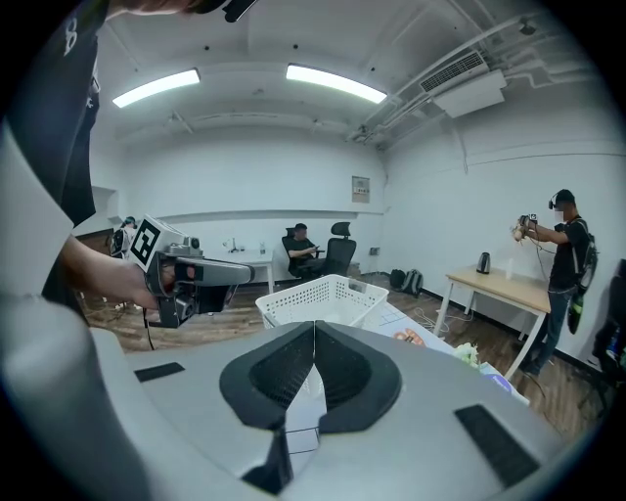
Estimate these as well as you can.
Input: Locate any walls with one point. Write absent for anything that's not in the picture.
Output: 254,186
Input: Is the small poster less than 1.8 metres from the camera? Reply YES or NO. Write absent for anything that's not in the picture.
Output: NO
Input: depth from camera for pixel 194,214
Output: 2.25 metres
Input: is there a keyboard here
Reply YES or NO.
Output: NO
